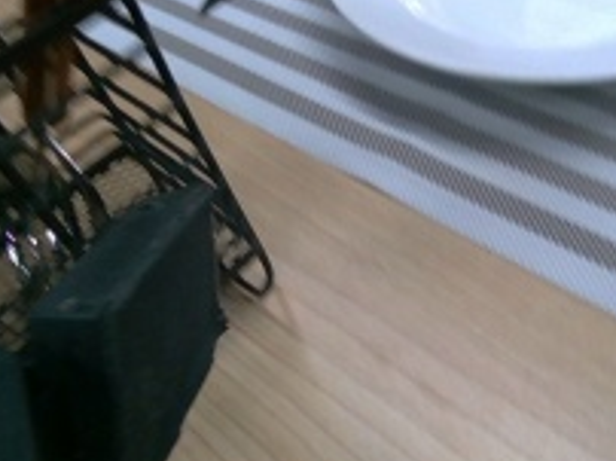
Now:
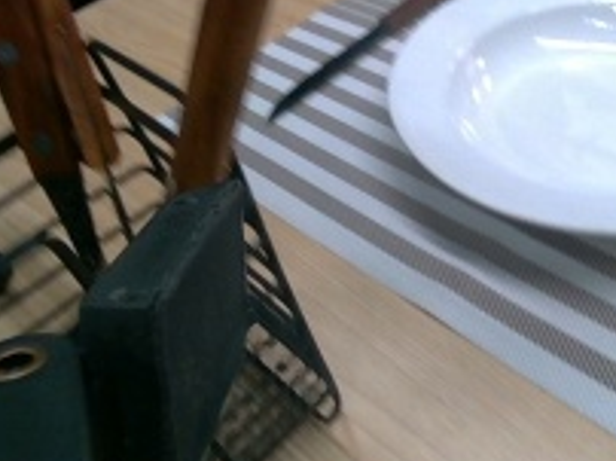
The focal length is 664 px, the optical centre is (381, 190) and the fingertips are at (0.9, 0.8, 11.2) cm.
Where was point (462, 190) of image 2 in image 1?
[410, 64]
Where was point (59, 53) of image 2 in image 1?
out of view
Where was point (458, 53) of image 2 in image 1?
out of view
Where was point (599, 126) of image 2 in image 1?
out of view
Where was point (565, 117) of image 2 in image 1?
out of view
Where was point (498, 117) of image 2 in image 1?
out of view
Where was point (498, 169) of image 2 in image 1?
[446, 40]
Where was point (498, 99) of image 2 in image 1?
out of view
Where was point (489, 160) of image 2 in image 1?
[437, 32]
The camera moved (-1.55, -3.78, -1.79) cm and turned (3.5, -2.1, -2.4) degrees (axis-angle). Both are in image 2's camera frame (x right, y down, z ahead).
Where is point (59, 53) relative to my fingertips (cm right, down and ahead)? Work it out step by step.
In image 1: out of view, so can't triangulate
Depth by eye ≈ 18.3 cm
Right of the camera = (x − centre x) × depth / focal length = (59 − 381) × 18.3 / 664 = -8.9 cm
Down from the camera = (y − centre y) × depth / focal length = (53 − 190) × 18.3 / 664 = -3.8 cm
From the fingertips = (right, down, depth) − fingertips = (-8.9, -3.8, 18.3) − (0.9, 0.8, 11.2) = (-9.8, -4.6, 7.1) cm
Would closing now pinch that exact spot? no
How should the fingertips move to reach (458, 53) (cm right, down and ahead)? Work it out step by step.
In image 1: out of view, so can't triangulate
Depth by eye ≈ 36.3 cm
Right of the camera = (x − centre x) × depth / focal length = (458 − 381) × 36.3 / 664 = 4.2 cm
Down from the camera = (y − centre y) × depth / focal length = (53 − 190) × 36.3 / 664 = -7.5 cm
From the fingertips = (right, down, depth) − fingertips = (4.2, -7.5, 36.3) − (0.9, 0.8, 11.2) = (3.3, -8.3, 25.1) cm
Would closing now pinch that exact spot? no
